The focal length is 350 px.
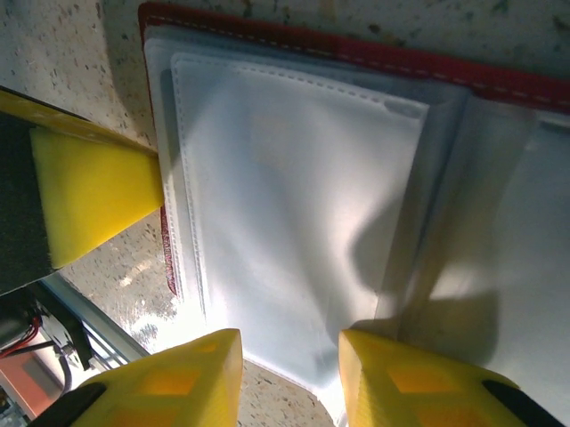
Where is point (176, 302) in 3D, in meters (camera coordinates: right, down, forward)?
(-0.050, 0.039, 0.160)

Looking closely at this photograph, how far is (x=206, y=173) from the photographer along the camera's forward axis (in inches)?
3.57

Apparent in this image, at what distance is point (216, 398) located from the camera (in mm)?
65

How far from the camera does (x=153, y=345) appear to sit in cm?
20.6

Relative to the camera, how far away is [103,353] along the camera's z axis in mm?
293

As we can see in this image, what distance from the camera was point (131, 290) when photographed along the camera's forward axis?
18.8 cm

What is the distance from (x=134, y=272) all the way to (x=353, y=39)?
0.15 metres

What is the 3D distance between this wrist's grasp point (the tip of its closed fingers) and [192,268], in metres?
0.04

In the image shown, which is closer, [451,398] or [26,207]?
[451,398]

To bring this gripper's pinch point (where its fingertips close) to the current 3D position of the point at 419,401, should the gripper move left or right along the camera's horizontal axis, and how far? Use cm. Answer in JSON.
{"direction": "right", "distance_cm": 2.1}

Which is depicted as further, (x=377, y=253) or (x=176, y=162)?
(x=176, y=162)

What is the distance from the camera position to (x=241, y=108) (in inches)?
2.98

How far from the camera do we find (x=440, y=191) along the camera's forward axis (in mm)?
63

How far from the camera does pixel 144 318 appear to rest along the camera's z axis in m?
0.20

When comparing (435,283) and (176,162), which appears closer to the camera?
(435,283)

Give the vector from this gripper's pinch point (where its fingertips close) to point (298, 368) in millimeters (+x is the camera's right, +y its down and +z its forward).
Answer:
(3, 14, 17)

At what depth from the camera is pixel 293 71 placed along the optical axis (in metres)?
0.07

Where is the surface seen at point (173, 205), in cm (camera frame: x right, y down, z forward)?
(-3.4, -0.3, 10.5)

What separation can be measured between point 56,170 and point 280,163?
52 mm

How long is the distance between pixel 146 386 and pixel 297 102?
0.06 m

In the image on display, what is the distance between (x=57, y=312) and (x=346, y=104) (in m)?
0.33

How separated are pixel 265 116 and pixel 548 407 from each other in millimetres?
83

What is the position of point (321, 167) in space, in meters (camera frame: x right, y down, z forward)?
(0.007, -0.010, 0.072)

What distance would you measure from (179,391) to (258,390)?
0.09 metres

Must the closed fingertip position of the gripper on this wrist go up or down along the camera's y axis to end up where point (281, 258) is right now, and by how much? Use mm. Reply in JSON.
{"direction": "up", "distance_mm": 24}
